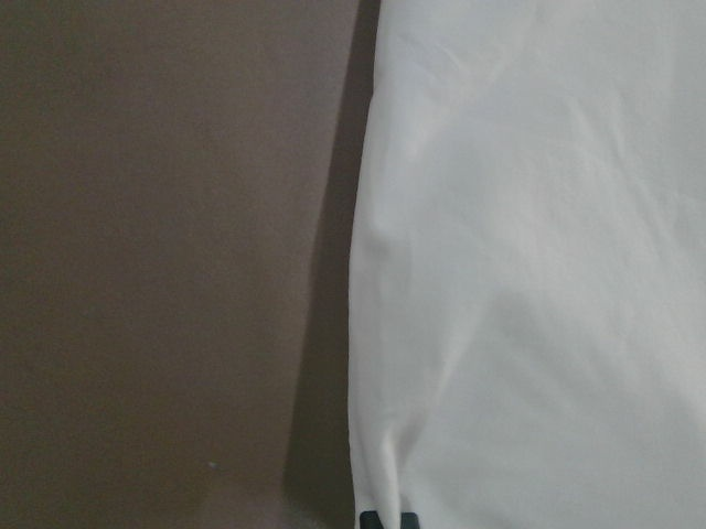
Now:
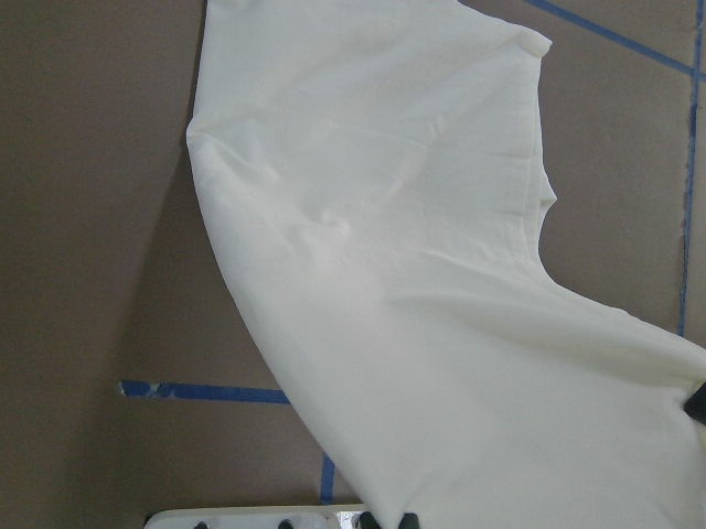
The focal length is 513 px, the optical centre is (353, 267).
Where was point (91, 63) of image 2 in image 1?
out of view
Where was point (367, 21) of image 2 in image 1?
out of view
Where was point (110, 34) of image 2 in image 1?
out of view
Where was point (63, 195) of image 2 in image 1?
out of view
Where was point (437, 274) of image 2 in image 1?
out of view
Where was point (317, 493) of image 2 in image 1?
out of view
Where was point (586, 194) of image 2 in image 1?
out of view
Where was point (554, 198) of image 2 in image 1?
out of view
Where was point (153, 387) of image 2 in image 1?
out of view
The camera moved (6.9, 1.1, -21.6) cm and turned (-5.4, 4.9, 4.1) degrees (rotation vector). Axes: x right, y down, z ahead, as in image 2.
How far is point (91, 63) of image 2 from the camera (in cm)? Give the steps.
Same point in image 1: out of view, so can't triangulate
Depth by eye: about 34.9 cm
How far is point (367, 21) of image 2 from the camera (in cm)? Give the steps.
Same point in image 1: out of view, so can't triangulate
Depth by eye: about 42.9 cm
